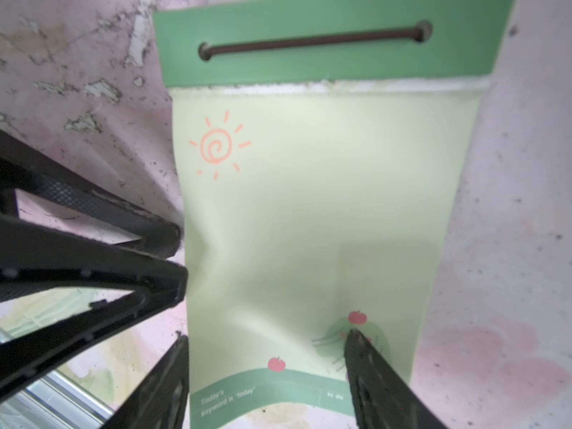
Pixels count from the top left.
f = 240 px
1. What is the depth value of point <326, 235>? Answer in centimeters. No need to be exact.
about 9cm
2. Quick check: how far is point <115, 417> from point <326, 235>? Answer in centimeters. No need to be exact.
about 8cm
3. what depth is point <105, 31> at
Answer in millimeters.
about 89mm
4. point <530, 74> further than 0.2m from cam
no
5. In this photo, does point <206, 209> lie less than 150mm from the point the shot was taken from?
yes
